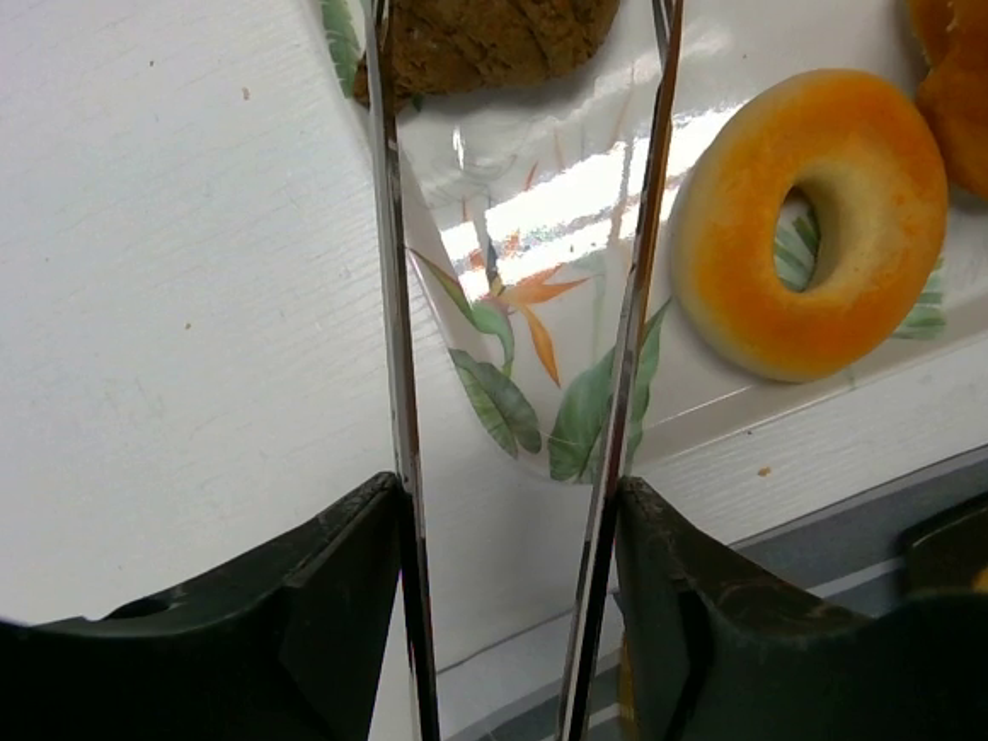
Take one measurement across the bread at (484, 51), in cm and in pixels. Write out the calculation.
Real size ≈ 6.4 cm
Edges: (394, 51), (595, 51)
Apparent size = 595 − 394 = 201 px
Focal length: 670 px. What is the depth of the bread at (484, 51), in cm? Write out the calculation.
Distance = focal length × real size ÷ apparent size = 670 × 6.4 ÷ 201 = 21.3 cm
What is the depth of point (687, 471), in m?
0.26
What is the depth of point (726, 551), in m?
0.10
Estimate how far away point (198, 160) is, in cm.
25.1
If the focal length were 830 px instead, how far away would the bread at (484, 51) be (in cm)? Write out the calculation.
Distance = focal length × real size ÷ apparent size = 830 × 6.4 ÷ 201 = 26.4 cm
